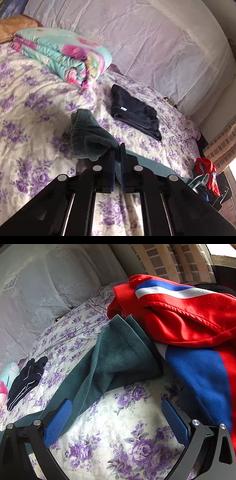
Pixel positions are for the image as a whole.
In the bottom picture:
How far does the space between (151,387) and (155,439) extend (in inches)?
2.86

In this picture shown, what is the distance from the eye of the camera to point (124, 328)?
13.0 centimetres

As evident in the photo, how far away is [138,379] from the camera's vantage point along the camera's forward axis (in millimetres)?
160

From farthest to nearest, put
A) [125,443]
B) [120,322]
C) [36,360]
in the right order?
[36,360] > [120,322] > [125,443]

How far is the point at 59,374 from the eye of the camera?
29.6 cm

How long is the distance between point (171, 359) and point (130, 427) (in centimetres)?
9.0

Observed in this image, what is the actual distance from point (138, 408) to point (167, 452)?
0.225ft

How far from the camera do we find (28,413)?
213 mm

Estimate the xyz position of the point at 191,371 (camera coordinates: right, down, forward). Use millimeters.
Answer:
(68, 8, 87)

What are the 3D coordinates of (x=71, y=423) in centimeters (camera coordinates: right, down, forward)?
(-7.1, 9.3, 14.0)

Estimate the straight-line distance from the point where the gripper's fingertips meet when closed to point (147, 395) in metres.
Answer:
0.041

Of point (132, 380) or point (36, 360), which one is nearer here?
point (132, 380)

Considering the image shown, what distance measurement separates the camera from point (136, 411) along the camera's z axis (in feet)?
0.421

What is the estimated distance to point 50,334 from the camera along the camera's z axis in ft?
1.761

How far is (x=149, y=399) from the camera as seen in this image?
0.134m

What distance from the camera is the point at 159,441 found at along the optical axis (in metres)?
0.088

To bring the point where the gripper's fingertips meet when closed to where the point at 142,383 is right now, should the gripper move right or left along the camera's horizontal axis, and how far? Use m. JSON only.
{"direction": "right", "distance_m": 0.036}

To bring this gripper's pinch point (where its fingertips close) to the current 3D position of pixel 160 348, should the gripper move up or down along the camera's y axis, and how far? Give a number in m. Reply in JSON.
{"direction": "up", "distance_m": 0.059}

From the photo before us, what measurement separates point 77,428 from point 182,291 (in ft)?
0.823

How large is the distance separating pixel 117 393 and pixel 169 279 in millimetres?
429

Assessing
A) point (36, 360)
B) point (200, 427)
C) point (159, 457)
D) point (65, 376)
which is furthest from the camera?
point (36, 360)

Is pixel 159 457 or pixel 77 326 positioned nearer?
pixel 159 457

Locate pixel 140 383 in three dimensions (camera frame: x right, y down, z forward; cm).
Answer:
(3.3, 3.2, 16.0)

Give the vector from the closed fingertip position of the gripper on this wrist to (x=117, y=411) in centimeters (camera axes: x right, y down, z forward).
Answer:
(-0.1, 2.3, 1.2)

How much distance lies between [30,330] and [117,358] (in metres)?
0.730

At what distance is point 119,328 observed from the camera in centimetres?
13.3
